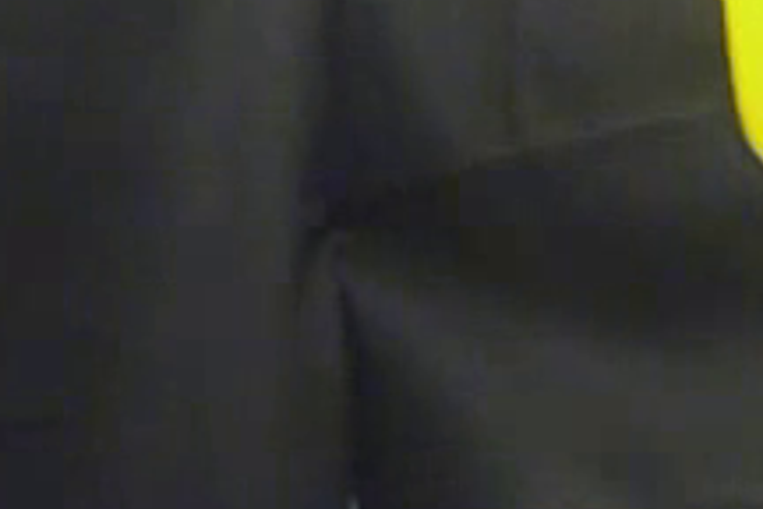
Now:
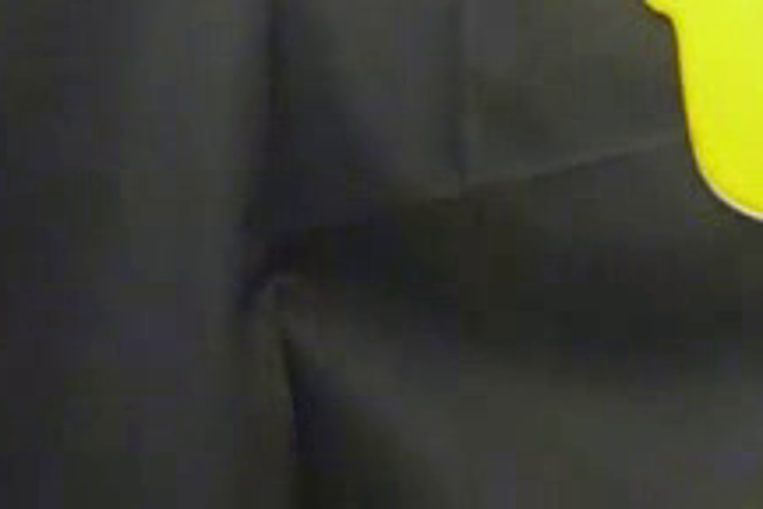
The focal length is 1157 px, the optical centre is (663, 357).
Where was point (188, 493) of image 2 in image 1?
[244, 449]
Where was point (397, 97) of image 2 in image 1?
[450, 63]
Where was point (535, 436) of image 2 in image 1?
[582, 396]
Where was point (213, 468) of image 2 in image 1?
[269, 425]
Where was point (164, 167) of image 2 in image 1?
[221, 133]
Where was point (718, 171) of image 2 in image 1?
out of view
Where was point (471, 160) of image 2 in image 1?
[522, 126]
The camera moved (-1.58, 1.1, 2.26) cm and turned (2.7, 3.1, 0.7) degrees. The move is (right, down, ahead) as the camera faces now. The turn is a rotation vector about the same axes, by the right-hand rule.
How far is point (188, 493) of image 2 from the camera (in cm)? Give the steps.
In image 1: (244, 449)
Lens distortion: too large to triangulate
Estimated depth ≈ 98.3 cm
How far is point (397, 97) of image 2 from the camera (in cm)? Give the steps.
In image 1: (450, 63)
Lens distortion: too large to triangulate
Estimated depth ≈ 109.8 cm
